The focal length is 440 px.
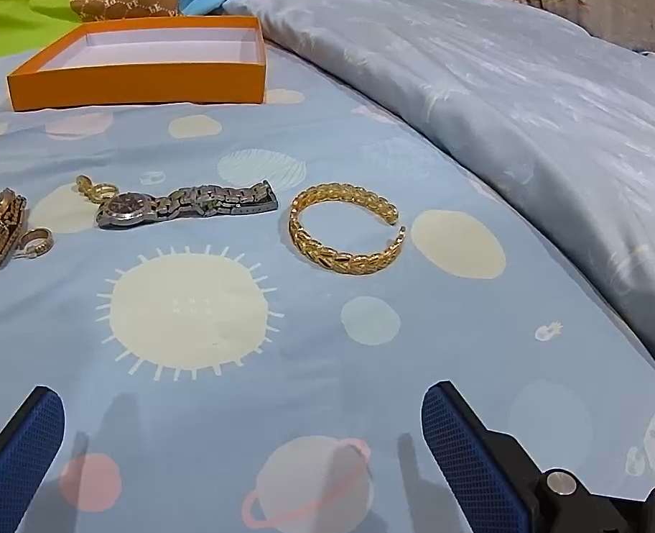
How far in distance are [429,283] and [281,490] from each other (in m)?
0.114

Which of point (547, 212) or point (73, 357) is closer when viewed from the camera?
point (73, 357)

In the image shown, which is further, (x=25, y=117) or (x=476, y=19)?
(x=476, y=19)

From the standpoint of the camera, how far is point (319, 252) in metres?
0.197

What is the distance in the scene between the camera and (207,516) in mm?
111

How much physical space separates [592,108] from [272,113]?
1.120 ft

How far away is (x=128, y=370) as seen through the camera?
14.0 cm

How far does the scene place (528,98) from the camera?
35.2 centimetres

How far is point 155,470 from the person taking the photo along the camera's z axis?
11.7cm

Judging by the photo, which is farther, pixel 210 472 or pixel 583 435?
pixel 583 435

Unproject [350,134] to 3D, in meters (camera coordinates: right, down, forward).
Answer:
(0.017, -0.090, 0.298)

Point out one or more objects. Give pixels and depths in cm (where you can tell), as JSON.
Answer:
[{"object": "gold cuff bangle", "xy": [346, 238]}, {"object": "silver watch", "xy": [184, 203], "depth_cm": 20.3}, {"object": "pale blue duvet", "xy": [565, 130], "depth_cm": 31.4}]

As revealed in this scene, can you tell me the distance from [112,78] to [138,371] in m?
0.245

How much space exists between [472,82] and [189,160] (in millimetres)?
253

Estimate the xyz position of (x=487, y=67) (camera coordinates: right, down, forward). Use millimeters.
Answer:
(173, -201, 409)

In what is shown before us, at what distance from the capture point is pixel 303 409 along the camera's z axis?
0.144 m

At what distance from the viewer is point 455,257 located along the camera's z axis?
218 mm

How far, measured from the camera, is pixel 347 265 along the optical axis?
197 mm
